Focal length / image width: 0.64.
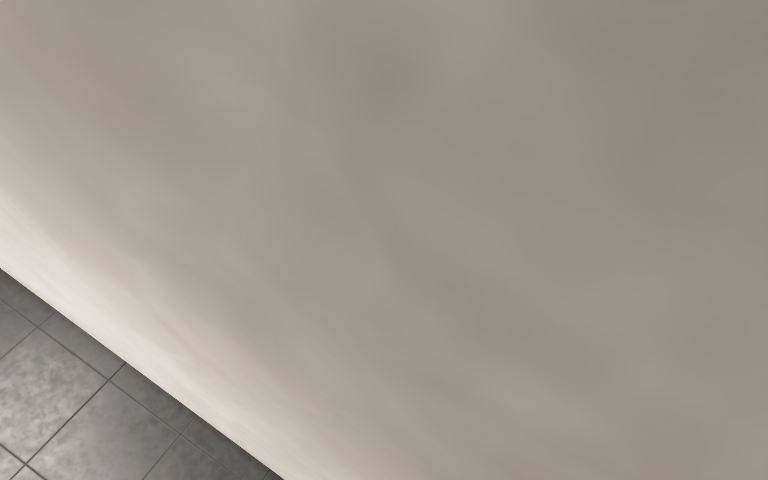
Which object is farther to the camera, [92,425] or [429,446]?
[92,425]

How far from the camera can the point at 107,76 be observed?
0.531 metres

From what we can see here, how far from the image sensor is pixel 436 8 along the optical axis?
0.280m

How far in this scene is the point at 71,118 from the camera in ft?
2.163

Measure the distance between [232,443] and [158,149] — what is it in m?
1.915

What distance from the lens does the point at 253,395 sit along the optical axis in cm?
127.5

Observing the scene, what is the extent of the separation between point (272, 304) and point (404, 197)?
40.5 cm

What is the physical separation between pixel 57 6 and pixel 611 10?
0.512 meters

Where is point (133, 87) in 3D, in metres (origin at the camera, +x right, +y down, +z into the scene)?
(-0.262, -0.160, 0.518)

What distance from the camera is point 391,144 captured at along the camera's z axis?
37.5cm

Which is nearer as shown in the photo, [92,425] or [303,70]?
[303,70]

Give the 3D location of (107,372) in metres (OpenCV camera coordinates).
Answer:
(-1.217, 0.583, 2.181)

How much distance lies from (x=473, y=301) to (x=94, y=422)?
7.182 ft

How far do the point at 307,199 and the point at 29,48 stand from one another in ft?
1.307

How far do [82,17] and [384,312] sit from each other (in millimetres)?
427

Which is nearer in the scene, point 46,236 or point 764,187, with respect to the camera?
point 764,187

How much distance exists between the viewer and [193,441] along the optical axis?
2.137 meters

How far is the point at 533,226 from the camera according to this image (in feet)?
1.170

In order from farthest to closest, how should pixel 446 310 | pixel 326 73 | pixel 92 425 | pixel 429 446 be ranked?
pixel 92 425 > pixel 429 446 > pixel 446 310 > pixel 326 73

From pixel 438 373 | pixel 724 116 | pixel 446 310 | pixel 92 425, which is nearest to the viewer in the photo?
pixel 724 116

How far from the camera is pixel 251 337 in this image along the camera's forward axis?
0.924 meters

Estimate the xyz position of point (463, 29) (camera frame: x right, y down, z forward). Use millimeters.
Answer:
(45, -119, 281)

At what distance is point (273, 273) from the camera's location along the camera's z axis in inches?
26.08
